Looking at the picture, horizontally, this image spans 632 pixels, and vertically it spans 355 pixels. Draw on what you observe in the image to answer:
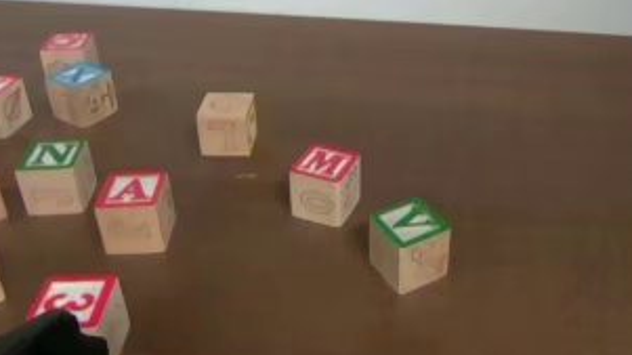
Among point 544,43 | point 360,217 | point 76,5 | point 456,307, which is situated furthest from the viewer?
point 76,5

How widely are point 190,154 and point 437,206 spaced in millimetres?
164

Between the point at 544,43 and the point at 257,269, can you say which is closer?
the point at 257,269

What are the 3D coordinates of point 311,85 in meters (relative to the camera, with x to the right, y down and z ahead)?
(-0.002, -0.071, 0.524)

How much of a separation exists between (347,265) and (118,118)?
21.8cm

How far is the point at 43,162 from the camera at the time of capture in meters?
0.395

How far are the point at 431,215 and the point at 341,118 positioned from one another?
0.157 meters

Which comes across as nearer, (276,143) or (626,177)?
(626,177)

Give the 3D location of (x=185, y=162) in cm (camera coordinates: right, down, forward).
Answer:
(-7.9, -1.0, 44.4)

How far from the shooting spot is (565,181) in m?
0.409

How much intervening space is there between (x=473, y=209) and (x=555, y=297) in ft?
0.254

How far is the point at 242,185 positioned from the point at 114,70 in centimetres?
19.4

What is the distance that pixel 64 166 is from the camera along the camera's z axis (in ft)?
1.284

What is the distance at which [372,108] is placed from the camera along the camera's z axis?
49.4 centimetres

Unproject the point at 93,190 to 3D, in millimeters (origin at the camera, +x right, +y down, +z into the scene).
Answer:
(-125, 6, 417)

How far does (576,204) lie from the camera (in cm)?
39.2

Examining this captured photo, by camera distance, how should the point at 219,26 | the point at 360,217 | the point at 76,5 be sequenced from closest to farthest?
the point at 360,217, the point at 219,26, the point at 76,5

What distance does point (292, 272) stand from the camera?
35.9 centimetres

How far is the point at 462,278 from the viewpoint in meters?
0.348

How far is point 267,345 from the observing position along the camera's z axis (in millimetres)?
322

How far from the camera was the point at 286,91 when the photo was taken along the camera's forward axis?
0.516 meters

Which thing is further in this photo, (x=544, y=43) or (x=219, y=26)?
(x=219, y=26)

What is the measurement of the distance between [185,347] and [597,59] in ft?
1.343
